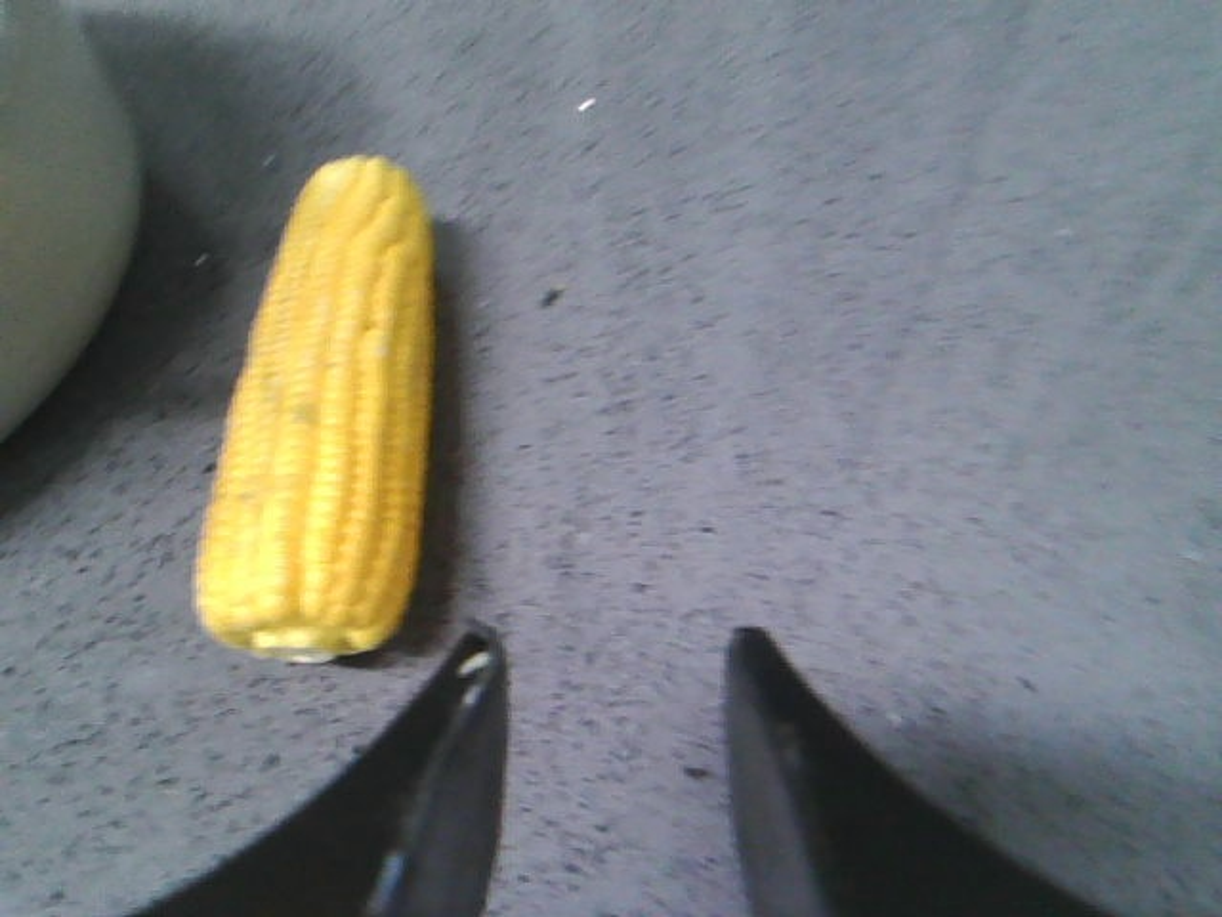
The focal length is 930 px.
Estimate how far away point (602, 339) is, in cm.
29.8
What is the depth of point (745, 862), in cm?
9.6
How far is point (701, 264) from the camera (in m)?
0.313
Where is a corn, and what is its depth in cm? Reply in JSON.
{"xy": [308, 558], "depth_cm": 21.5}
